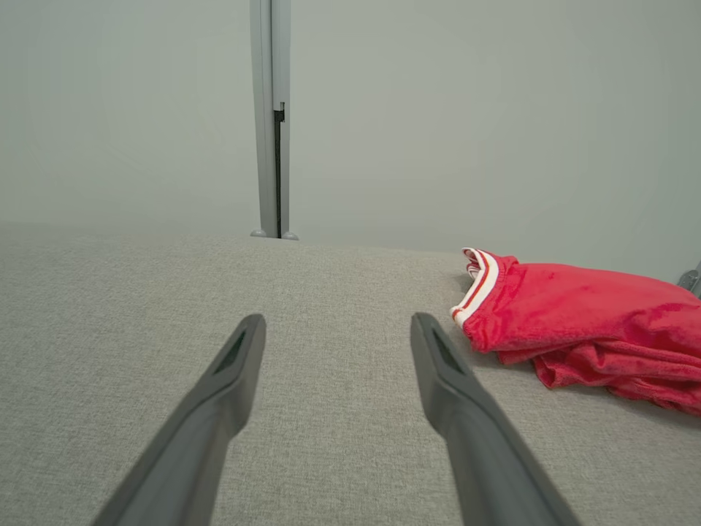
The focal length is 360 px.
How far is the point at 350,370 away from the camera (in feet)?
0.83

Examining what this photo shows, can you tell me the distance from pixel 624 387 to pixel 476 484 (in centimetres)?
26.1

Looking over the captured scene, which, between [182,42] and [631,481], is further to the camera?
[182,42]

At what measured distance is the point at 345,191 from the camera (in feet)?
2.58

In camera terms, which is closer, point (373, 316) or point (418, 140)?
point (373, 316)

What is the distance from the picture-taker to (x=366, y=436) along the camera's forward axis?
20.8cm

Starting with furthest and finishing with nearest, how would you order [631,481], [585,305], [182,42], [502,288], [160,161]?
[160,161] > [182,42] > [502,288] > [585,305] > [631,481]

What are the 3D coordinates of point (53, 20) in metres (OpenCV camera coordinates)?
(-0.550, -0.453, 0.646)

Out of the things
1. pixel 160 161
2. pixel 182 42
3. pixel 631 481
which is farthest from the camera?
pixel 160 161

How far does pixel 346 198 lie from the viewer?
0.80 metres

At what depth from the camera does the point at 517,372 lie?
0.893ft

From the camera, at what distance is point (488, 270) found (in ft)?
1.09

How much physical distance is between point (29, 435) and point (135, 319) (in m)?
0.11

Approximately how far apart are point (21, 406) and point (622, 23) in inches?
38.20

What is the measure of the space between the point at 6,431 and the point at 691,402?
0.43 metres

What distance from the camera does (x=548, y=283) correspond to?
321 mm

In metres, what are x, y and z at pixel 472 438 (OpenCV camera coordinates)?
(0.024, 0.035, 0.069)

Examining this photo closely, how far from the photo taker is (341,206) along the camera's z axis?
0.80 m

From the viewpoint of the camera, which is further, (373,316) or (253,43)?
(253,43)

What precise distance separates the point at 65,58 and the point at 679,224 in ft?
4.33

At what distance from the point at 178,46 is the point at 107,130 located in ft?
0.75

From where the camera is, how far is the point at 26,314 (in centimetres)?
27.4

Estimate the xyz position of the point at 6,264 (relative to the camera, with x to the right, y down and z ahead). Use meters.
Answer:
(-0.359, 0.001, 0.348)
